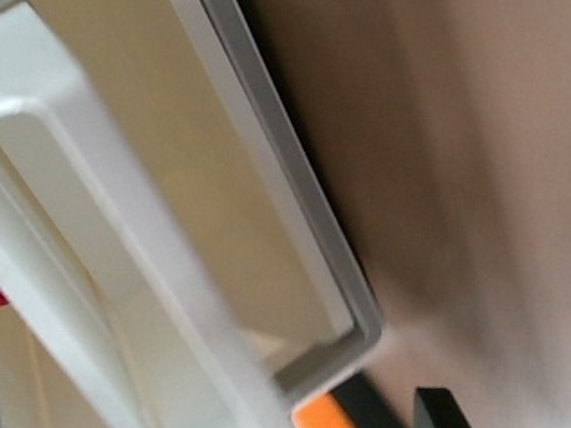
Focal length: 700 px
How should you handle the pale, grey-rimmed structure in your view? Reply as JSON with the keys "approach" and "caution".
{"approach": "move in slowly and get a clearer view before making contact with the rim", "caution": "avoid knocking the gripper against the rounded corner"}
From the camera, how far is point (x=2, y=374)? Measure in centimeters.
Its depth is about 44.1 cm.
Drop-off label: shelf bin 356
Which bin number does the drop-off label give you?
The drop-off label gives bin 356.
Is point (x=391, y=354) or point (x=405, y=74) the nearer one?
Closer: point (x=405, y=74)
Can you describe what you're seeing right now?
I see a blurry, tilted close-up of a white and grey-rimmed structure with a beige inside, beside a plain pinkish-brown surface, with orange and black parts at the bottom.
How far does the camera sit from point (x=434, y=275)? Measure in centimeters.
Point (x=434, y=275) sits about 30.3 cm away.
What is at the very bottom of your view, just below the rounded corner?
It is a bright orange piece next to a black one, probably part of my own gripper.
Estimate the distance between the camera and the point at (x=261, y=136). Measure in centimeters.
34.3 cm from the camera.
